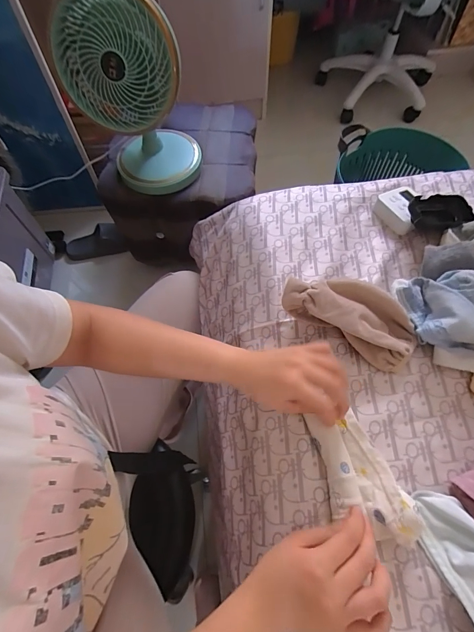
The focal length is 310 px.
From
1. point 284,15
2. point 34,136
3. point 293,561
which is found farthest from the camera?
point 284,15

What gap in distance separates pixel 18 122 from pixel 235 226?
0.855m

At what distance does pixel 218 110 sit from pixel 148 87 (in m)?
0.372

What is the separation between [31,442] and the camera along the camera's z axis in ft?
0.784

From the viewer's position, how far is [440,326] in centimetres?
37.5

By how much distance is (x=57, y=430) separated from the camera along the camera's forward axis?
26.4 cm

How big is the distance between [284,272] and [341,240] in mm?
110

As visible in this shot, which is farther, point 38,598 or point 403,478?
point 403,478

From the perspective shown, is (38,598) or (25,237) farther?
(25,237)

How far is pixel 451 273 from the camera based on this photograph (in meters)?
0.405

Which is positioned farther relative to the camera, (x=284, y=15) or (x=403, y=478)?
(x=284, y=15)

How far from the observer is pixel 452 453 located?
36.3cm

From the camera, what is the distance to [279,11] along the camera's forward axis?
1.312m

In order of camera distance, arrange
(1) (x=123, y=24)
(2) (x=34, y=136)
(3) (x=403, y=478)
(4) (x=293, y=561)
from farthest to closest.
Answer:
(2) (x=34, y=136) > (1) (x=123, y=24) > (3) (x=403, y=478) > (4) (x=293, y=561)

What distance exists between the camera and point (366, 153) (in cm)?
98.2

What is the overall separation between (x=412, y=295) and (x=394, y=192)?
21.6 cm

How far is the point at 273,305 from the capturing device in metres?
0.458

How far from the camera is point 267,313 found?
45.9 centimetres

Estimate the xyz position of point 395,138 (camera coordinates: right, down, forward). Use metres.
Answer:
(0.482, -0.537, 0.963)

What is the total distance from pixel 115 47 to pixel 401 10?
3.974 feet

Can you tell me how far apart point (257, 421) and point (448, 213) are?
44.0cm

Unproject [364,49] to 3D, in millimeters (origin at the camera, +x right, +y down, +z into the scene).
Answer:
(616, -1284, 1537)

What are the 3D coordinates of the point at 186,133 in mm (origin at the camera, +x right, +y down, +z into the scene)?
(-139, -507, 880)
